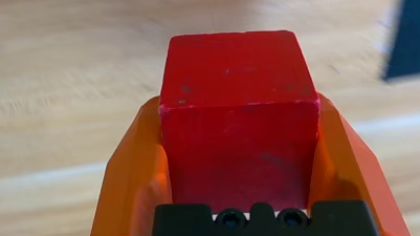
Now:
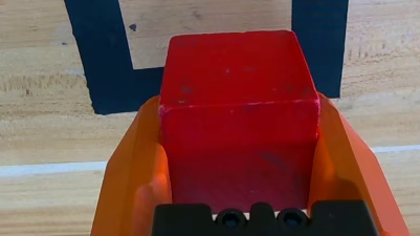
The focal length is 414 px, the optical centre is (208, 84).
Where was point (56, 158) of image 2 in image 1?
hidden
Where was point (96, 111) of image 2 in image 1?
[381, 80]
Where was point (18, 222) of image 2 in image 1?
hidden
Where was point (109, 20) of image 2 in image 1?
out of view
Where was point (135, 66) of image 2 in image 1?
out of view
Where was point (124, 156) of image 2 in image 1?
on the gripper
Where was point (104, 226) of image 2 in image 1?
on the gripper
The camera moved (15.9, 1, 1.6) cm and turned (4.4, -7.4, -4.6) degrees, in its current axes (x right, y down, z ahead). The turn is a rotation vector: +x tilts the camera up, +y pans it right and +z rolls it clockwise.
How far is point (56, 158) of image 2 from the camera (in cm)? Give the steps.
Match in image 1: hidden, so can't triangulate
Depth: about 19.1 cm
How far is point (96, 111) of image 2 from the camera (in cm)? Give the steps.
Match in image 1: (381, 80)
Lens distortion: small
Without the rotation = (381, 80) rotated by (-4.4, 7.4, 4.6) degrees = (447, 130)
Disparity in x = 447 - 96 = 351 px
Pixels from centre = 447 - 208 = 239 px
Depth = (focal length * move right - pixels from centre * move ahead) / disparity = (414 * 15.9 - 239 * 1.6) / 351 = (6582.6 - 382.4) / 351 = 6200.2 / 351 = 17.7 cm
